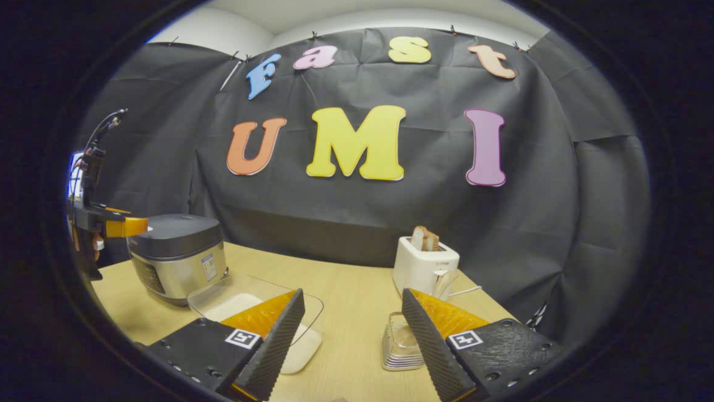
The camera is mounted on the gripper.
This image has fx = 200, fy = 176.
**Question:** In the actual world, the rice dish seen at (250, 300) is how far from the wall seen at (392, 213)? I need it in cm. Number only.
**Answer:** 49.6

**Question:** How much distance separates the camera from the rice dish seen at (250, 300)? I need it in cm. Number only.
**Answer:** 35.9

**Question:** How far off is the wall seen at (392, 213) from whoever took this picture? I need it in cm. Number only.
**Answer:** 63.3

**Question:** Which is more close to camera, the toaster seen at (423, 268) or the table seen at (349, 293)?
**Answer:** toaster

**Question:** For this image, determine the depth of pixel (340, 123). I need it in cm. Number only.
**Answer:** 68.5

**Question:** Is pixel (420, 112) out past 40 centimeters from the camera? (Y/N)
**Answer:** Y.

